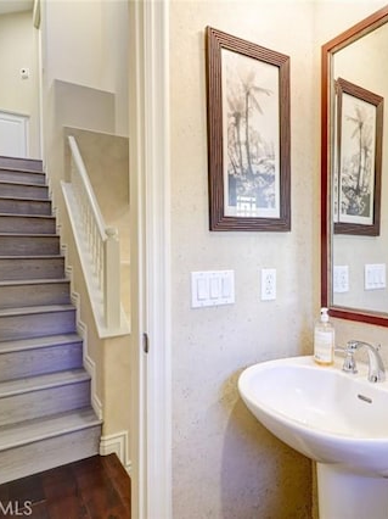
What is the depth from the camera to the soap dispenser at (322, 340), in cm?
127.4
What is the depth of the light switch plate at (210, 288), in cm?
121.4
